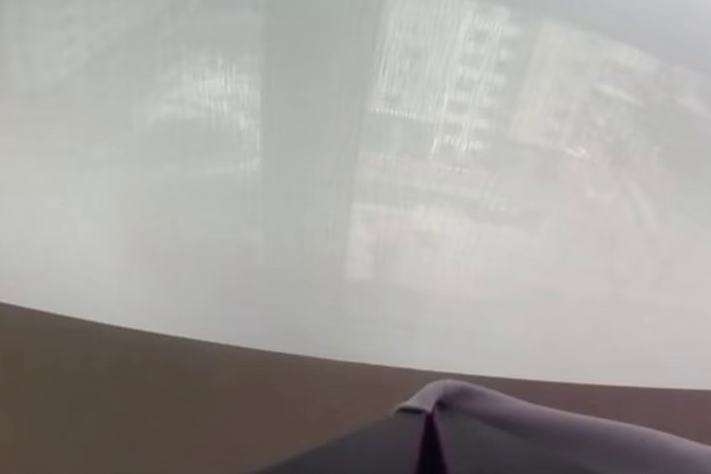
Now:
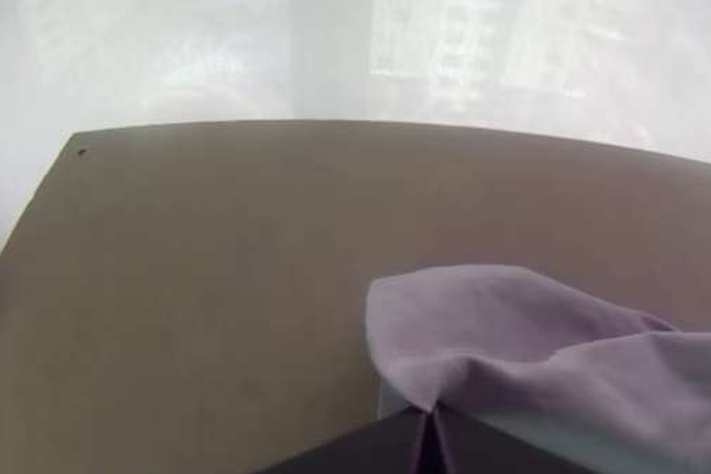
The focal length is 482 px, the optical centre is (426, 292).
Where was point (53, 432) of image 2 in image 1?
out of view
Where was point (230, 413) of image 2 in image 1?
out of view
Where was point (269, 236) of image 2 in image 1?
out of view
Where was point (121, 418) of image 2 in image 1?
out of view
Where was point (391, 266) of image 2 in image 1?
out of view
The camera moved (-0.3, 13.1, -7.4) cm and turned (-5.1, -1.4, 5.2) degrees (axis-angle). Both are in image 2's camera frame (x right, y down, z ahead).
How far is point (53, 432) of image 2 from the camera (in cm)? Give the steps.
Match in image 1: out of view, so can't triangulate
Estimated depth ≈ 15.8 cm
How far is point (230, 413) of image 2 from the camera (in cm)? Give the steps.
Match in image 1: out of view, so can't triangulate
Estimated depth ≈ 18.0 cm
